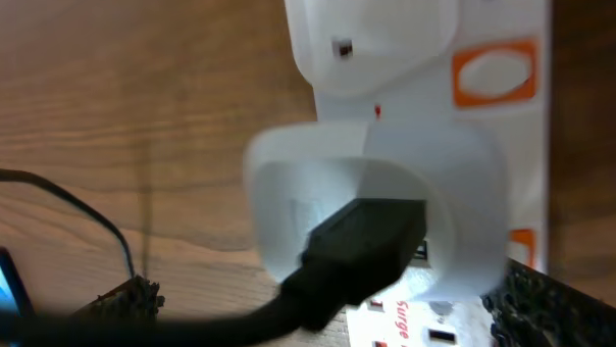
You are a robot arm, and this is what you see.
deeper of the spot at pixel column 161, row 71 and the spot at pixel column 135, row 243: The spot at pixel column 135, row 243.
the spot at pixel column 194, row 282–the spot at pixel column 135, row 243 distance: 5.2 centimetres.
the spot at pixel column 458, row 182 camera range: 6.9 centimetres.
